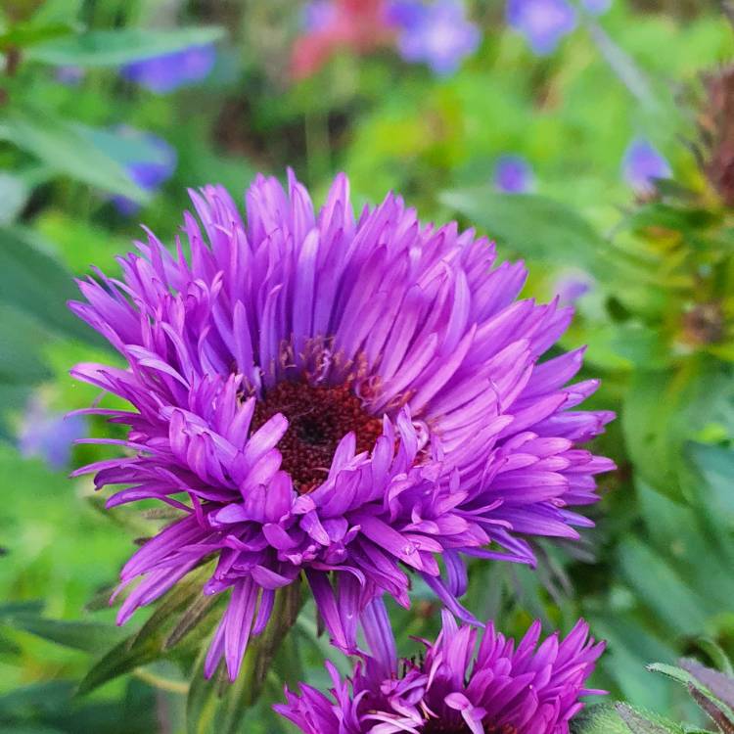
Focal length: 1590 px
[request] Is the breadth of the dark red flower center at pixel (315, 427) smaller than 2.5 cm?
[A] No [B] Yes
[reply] B
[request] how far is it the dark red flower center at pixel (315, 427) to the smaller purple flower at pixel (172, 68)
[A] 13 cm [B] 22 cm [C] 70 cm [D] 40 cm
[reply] B
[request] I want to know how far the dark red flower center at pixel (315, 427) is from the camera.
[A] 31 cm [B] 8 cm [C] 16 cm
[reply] C
